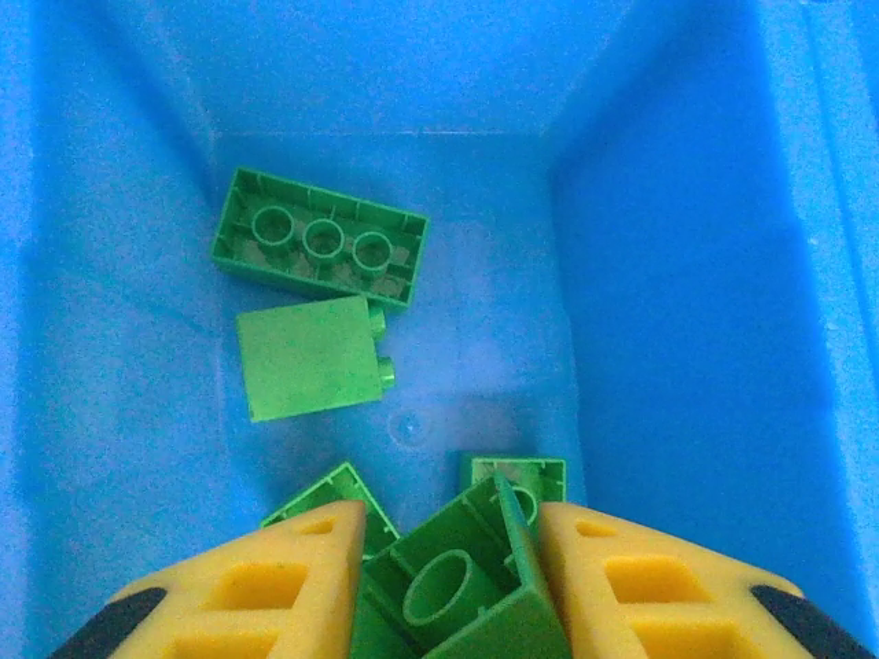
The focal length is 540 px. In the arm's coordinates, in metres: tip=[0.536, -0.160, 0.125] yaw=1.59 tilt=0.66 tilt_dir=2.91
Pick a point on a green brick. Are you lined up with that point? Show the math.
Green brick: pixel (312, 240)
Going straight down, the gripper lands at: (453, 533)
Gap right in the image ≈ -0.032 m
Gap up in the image ≈ 0.079 m
Image right, in the arm's axes = (cos(yaw), sin(yaw)) = (cos(1.59), sin(1.59)) = (-0.019, 1.000)
Image up, in the arm's axes = (-sin(yaw), cos(yaw)) = (-1.000, -0.019)
Move = gap right × image right + gap up × image up = -0.032 × (-0.019, 1.000) + 0.079 × (-1.000, -0.019) = (-0.078, -0.034) m
Goal = tip + move = (0.536, -0.160) + (-0.078, -0.034) = (0.458, -0.194) m
Length of the move = √((-0.078)² + (-0.034)²) = 0.085 m
Lined up (within 0.02 m)? 0.085 ≥ 0.02, so no
